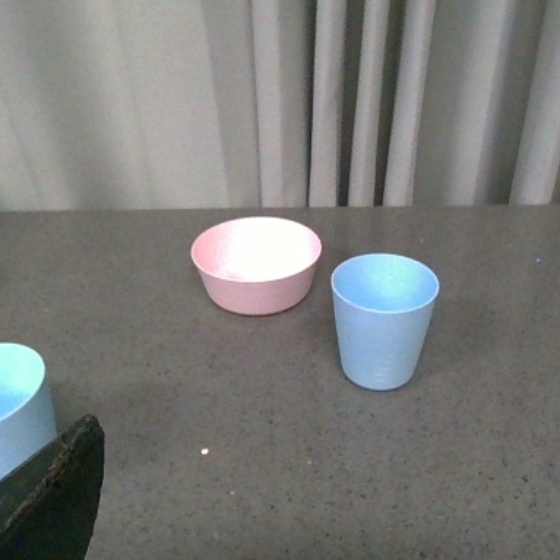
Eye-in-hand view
gap between jaw tips and the cup at (383, 291)? Roughly is fine. around 36 centimeters
